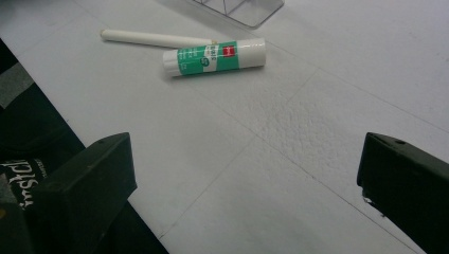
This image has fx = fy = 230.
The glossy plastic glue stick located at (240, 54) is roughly 2 centimeters across.
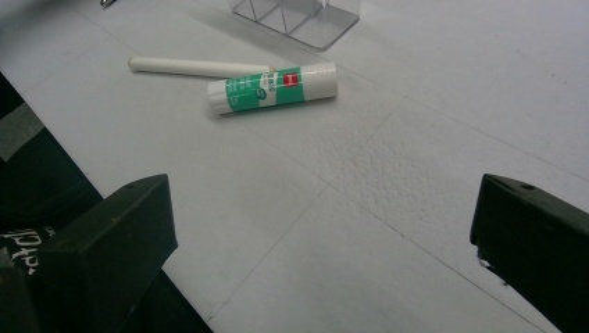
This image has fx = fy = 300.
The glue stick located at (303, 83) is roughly 2 centimeters across.
